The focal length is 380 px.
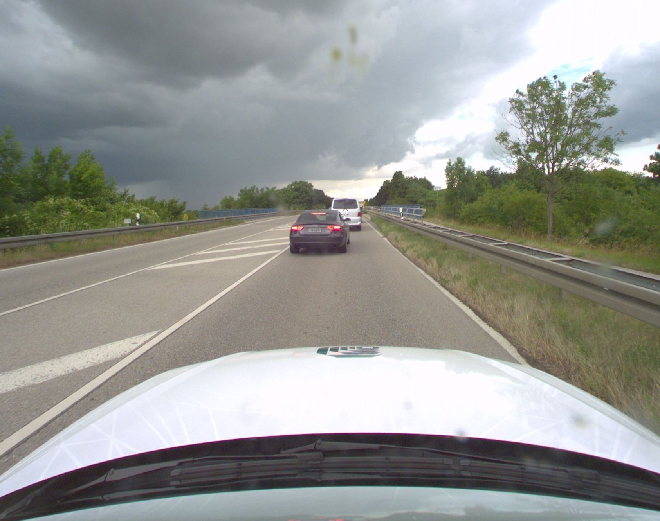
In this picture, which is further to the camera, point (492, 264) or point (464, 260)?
point (464, 260)

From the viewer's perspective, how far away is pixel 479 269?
23.6 ft

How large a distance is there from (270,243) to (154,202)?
1631 cm

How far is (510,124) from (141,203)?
23760 mm

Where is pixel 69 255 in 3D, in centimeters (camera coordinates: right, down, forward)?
(-852, -23, 1293)

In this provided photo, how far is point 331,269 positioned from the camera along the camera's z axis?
29.2 ft

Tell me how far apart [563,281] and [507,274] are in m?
2.71

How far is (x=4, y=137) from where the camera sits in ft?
45.3

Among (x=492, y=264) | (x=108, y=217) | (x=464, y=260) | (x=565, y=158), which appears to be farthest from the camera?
(x=108, y=217)

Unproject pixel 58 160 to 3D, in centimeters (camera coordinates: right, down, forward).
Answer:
(-1495, -552, 2093)

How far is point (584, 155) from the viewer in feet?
46.5

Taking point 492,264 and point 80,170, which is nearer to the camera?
point 492,264

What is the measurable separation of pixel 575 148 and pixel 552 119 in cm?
271

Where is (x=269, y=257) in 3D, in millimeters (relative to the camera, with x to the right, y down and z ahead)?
(-1755, -116, 11320)

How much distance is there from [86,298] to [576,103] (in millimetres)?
15138

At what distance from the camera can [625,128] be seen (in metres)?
12.4

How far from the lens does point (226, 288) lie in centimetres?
721

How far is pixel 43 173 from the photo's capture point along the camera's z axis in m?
21.2

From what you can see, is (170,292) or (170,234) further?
(170,234)

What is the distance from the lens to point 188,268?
982 centimetres

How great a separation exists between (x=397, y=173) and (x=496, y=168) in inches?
947

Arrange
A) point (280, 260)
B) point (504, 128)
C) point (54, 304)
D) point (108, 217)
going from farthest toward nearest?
point (108, 217), point (504, 128), point (280, 260), point (54, 304)

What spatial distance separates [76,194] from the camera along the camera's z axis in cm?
2192
